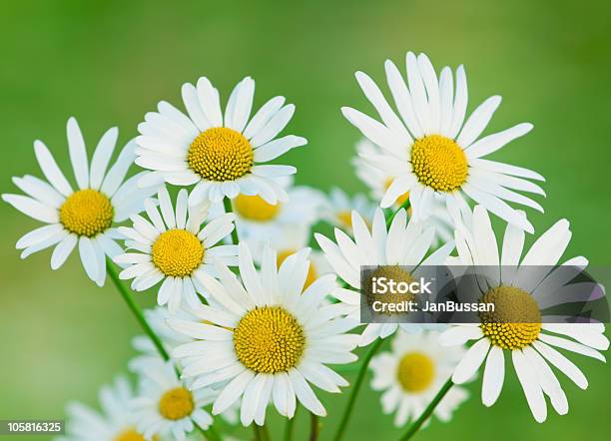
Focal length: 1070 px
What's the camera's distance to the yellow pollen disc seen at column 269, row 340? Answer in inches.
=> approximately 9.0 in
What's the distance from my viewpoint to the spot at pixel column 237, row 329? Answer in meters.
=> approximately 0.231 m
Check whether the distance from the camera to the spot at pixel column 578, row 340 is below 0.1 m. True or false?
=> false
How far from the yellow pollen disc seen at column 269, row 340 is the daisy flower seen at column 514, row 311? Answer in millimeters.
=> approximately 52 mm
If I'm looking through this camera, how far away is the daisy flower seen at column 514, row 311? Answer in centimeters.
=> approximately 22.5 cm
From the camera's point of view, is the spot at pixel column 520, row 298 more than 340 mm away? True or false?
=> false
